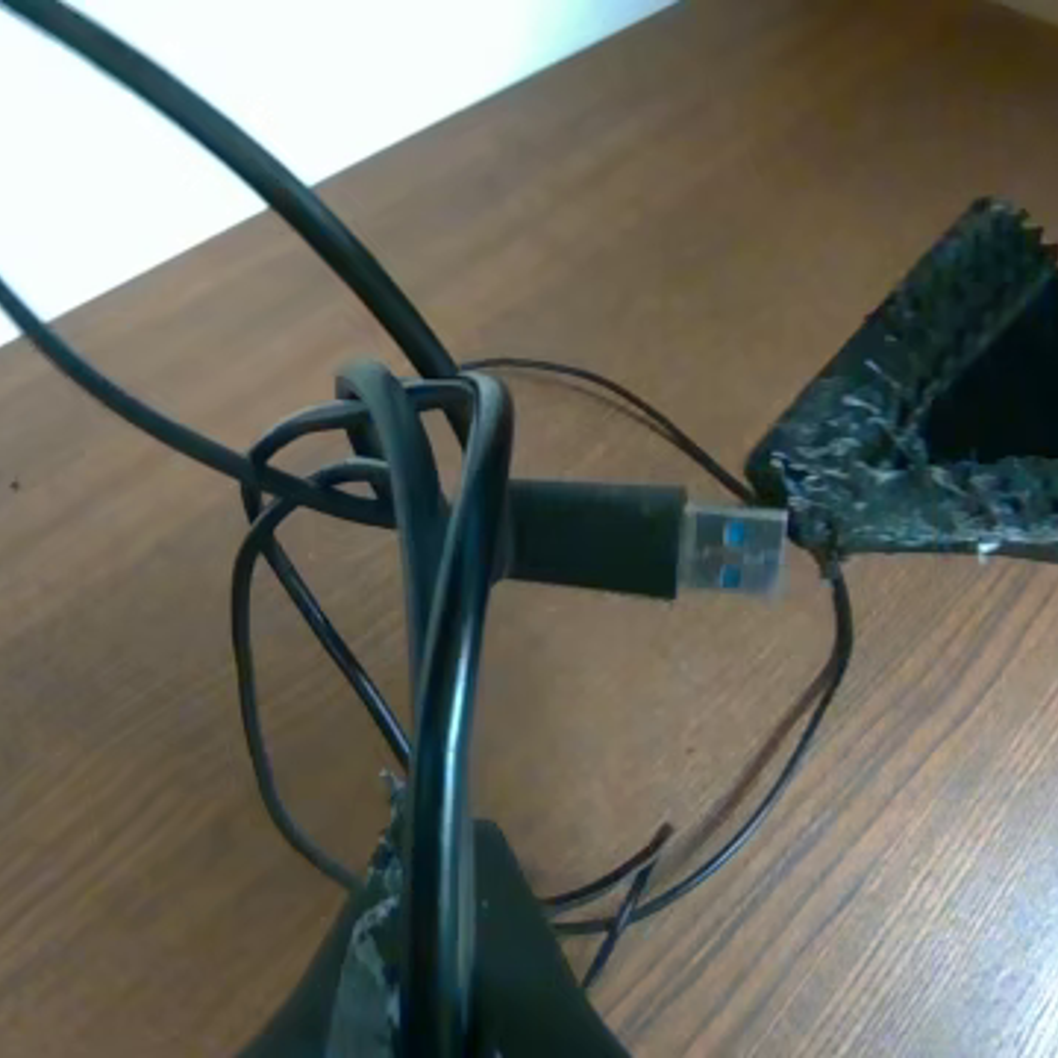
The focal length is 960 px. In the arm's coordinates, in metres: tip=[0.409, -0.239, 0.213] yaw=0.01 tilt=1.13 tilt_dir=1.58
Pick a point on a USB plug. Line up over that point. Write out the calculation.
USB plug: pixel (653, 542)
Spot straight below the gripper: (454, 868)
Error right in the picture ≈ 0.025 m
Error up in the picture ≈ 0.042 m
Picture right, in the arm's axes = (cos(yaw), sin(yaw)) = (cos(0.01), sin(0.01)) = (1.000, 0.010)
Picture up, in the arm's axes = (-sin(yaw), cos(yaw)) = (-0.010, 1.000)
Move = error right · picture right + error up · picture up = 0.025 · (1.000, 0.010) + 0.042 · (-0.010, 1.000) = (0.025, 0.042) m
New position = tip + move = (0.409, -0.239) + (0.025, 0.042) = (0.434, -0.197) m
Distance to move = √(0.025² + 0.042²) = 0.049 m
Lined up to begin with (within 0.02 m)? 0.049 ≥ 0.02, so no
